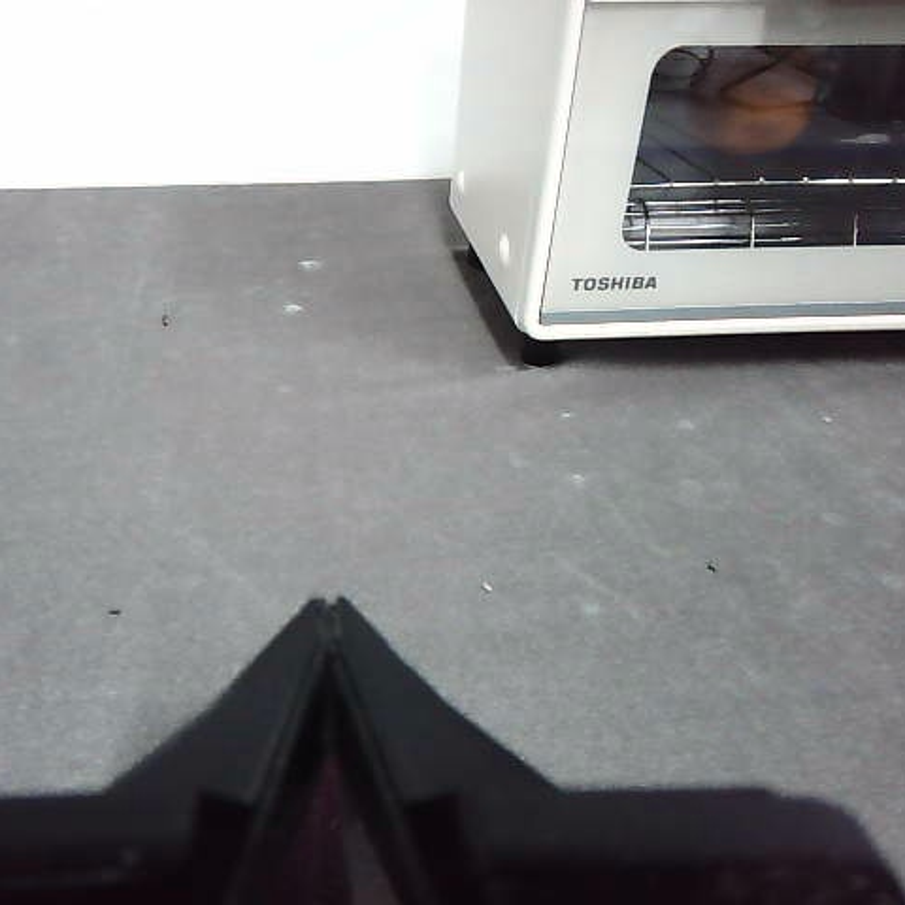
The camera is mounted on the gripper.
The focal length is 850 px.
The planar move that aligns the end effector with the oven @ (666, 206) is 15.4 cm right and 3.9 cm up.
Along the camera's viewing axis, the oven @ (666, 206) is 39.2 cm out.
